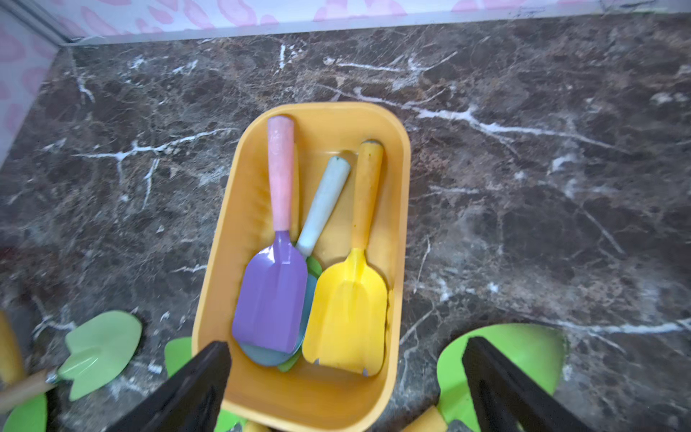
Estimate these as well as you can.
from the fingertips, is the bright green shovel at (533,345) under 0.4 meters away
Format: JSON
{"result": true}
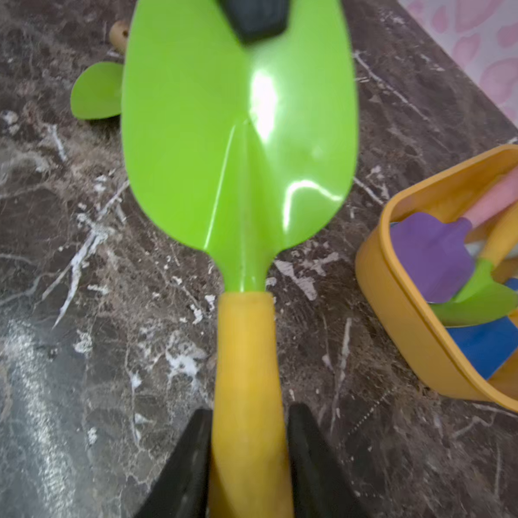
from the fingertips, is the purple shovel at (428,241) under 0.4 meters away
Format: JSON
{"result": true}
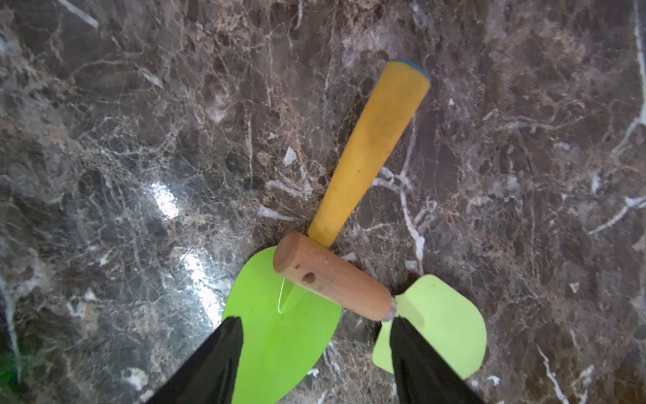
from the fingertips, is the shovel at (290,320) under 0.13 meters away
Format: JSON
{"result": true}
